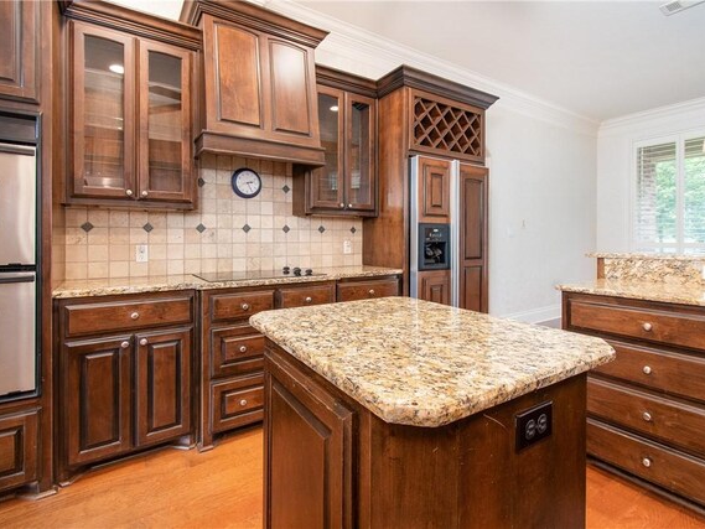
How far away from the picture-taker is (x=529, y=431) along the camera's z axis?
800 mm

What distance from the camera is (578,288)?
6.53 feet

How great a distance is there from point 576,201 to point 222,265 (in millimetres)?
5000

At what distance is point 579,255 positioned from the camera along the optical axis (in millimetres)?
5469

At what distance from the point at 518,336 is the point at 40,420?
205 centimetres

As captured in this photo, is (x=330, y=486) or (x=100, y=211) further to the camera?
(x=100, y=211)

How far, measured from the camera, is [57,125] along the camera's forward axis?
1.92 metres

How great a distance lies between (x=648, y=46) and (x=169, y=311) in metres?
4.67

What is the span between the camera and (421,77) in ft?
9.51

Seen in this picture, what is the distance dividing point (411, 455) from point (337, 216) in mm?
2547

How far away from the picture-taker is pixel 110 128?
2.14m

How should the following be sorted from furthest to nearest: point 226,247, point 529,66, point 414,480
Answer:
point 529,66 > point 226,247 > point 414,480

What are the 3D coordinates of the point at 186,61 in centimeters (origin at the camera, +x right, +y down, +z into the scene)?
(-102, -124, 231)

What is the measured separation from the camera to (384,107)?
3.04m

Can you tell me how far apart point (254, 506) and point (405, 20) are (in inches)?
137

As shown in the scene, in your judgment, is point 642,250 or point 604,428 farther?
point 642,250

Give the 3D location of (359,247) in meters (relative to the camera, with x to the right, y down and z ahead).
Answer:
(0.07, -0.16, 3.39)

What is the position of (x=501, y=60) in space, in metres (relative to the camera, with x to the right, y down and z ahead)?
(1.48, -2.04, 3.77)

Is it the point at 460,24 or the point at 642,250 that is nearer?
the point at 460,24

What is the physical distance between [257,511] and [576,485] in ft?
4.43

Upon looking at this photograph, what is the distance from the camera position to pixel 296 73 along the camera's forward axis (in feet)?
8.41

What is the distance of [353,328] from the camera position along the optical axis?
1.09 meters

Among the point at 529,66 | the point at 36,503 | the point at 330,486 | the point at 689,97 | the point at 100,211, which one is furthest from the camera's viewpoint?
the point at 689,97
